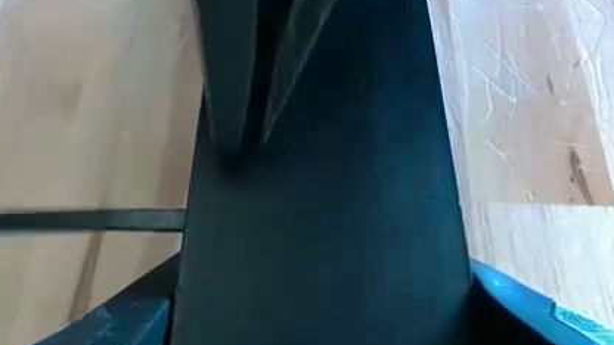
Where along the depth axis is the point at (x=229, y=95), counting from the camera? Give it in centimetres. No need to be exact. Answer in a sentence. The distance from the camera to the point at (x=229, y=95) is 8 cm.
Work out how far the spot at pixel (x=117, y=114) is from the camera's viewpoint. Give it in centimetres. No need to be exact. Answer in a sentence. Seen from the camera, the spot at pixel (x=117, y=114) lies at a depth of 16 cm.
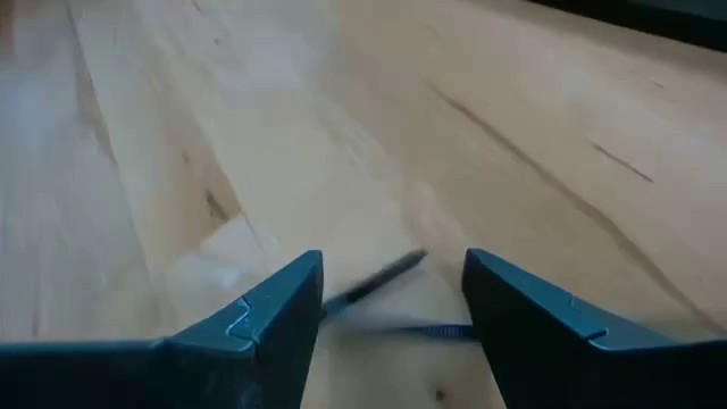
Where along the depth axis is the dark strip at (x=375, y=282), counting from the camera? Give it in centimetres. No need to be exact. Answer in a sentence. The distance from the camera to the dark strip at (x=375, y=282) is 11 cm.
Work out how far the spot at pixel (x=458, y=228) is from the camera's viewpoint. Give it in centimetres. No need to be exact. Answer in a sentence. Seen from the camera, the spot at pixel (x=458, y=228) lies at a depth of 11 cm.
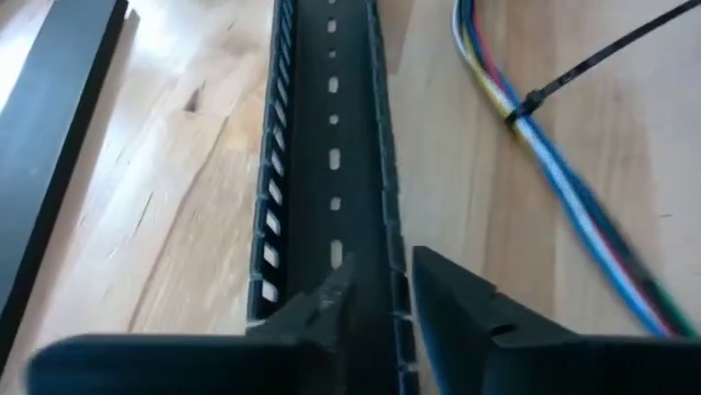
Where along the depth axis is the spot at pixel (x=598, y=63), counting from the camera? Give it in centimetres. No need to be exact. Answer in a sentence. The distance from the camera to the spot at pixel (x=598, y=63) is 20 cm.
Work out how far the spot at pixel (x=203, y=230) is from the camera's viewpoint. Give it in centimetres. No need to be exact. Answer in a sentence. Seen from the camera, the spot at pixel (x=203, y=230) lies at a depth of 17 cm.
